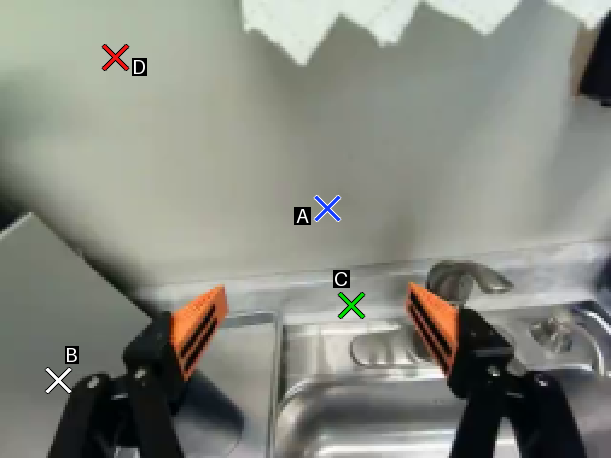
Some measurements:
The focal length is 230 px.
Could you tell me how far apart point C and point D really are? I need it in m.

0.466 m.

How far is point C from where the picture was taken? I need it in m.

0.440 m.

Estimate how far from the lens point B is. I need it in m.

0.244 m.

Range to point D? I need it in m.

0.215 m.

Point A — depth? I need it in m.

0.332 m.

